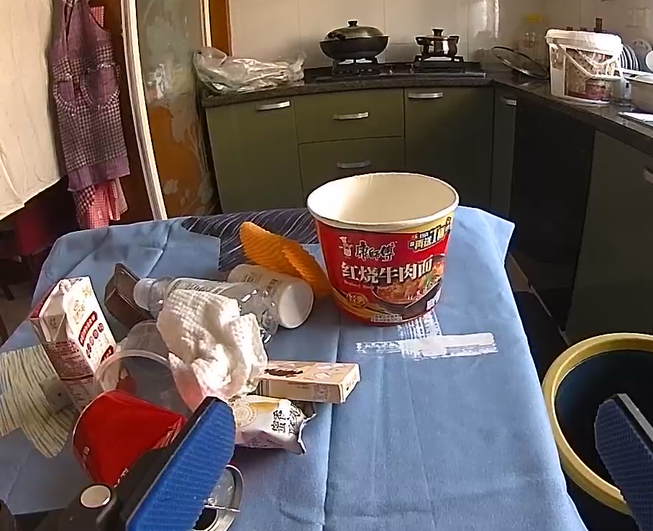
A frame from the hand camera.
does pixel <307, 18> sit further than 5 ft away from the lens
A) Yes
B) No
A
Does pixel <483, 53> appear deeper in the image than pixel <454, 410>?
A) No
B) Yes
B
Estimate the camera's range to pixel <228, 50>.
A) 11.2 ft
B) 7.2 ft
B
